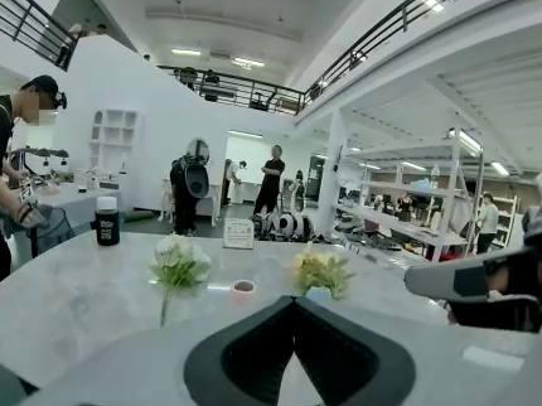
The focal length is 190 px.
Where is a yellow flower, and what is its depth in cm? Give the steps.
Location: (320, 269)
Edges: (292, 264), (349, 282)
Size in the image = √((349 - 292)² + (282 - 264)²) = 60 px
True size ≈ 15.8 cm
Distance = focal length × true size / size in the image = 190 × 15.8 / 60 = 50.0 cm
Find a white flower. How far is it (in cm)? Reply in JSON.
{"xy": [180, 260], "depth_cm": 40.1}
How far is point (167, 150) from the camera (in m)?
3.031
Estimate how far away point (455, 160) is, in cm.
125.2
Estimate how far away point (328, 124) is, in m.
4.114
